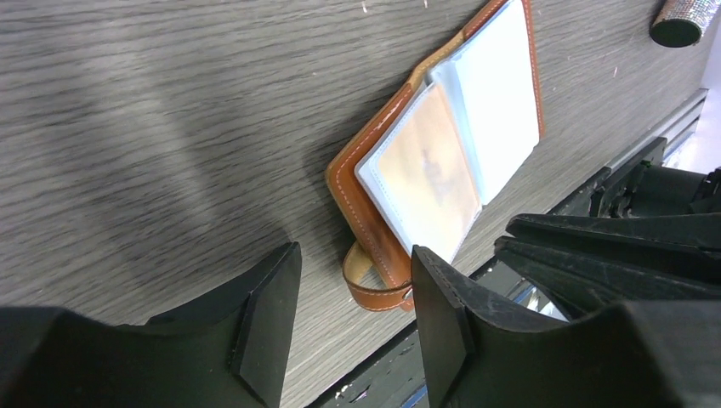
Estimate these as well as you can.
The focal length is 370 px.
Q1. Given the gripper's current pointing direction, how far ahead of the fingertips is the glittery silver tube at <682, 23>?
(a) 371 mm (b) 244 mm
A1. b

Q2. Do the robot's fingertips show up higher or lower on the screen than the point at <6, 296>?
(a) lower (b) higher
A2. b

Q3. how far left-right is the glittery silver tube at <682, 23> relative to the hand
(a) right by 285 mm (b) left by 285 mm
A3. a

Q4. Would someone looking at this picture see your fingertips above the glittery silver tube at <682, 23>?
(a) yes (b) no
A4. b

